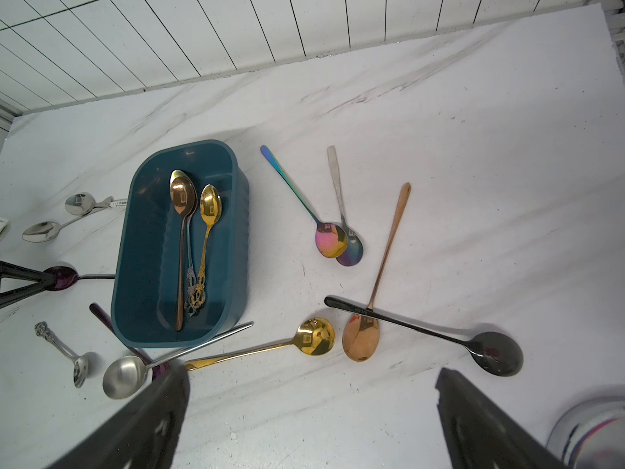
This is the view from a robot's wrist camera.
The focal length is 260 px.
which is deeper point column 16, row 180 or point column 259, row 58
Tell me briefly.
Point column 16, row 180 is farther.
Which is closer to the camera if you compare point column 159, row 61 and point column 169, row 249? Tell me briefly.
The closer one is point column 169, row 249.
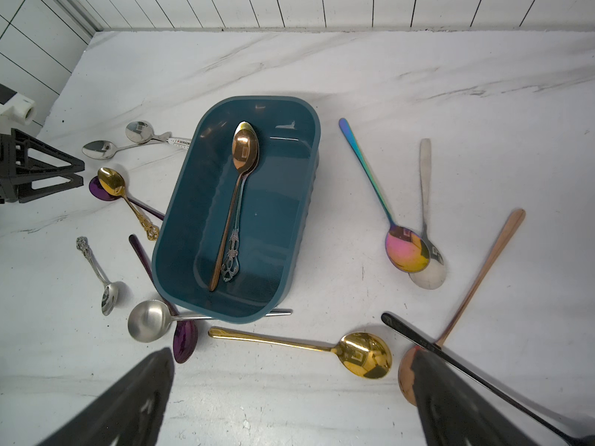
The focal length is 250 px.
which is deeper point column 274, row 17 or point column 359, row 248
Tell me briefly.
Point column 274, row 17 is farther.
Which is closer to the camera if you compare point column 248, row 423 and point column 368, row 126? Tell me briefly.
The closer one is point column 248, row 423.
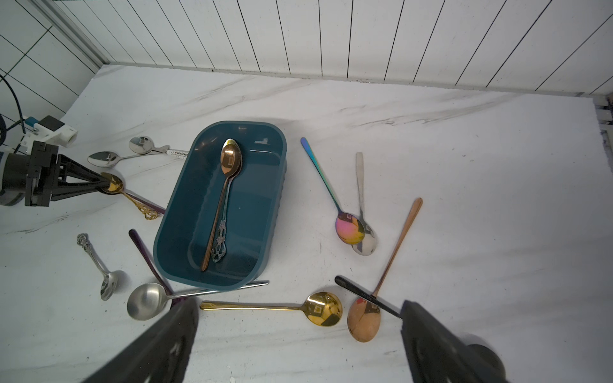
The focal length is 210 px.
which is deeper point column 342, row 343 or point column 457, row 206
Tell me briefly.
Point column 457, row 206 is farther.
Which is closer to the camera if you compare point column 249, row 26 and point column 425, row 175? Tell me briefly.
The closer one is point column 425, row 175.
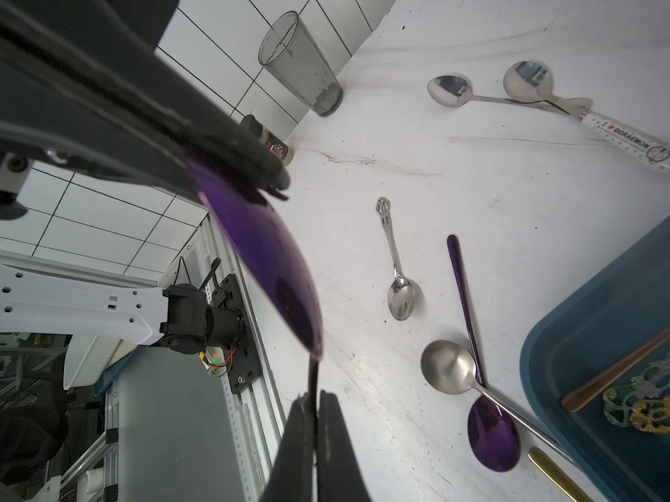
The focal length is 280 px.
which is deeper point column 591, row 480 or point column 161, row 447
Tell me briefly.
Point column 161, row 447 is farther.
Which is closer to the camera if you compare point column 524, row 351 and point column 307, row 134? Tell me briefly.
The closer one is point column 524, row 351.
